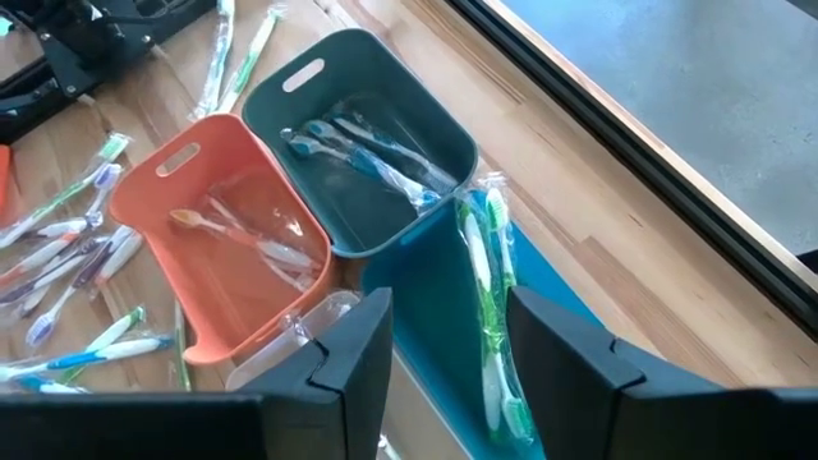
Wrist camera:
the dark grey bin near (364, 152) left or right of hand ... Left
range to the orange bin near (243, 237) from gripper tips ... 34 centimetres
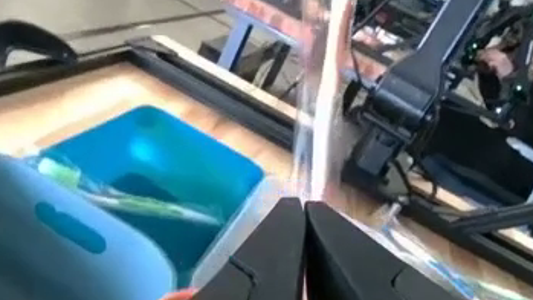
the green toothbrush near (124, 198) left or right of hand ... Left
